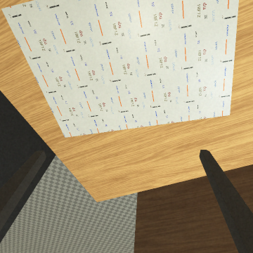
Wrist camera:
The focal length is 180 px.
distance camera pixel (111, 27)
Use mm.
Around 248 mm.
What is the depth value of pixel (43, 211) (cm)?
About 213.9 cm from the camera.
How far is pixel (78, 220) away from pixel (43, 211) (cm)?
Looks like 39.3 cm.
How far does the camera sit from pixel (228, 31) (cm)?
Pixel (228, 31) sits about 23.5 cm away.
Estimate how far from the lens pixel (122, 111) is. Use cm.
I'd estimate 31.5 cm.
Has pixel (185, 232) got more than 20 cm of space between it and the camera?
Yep
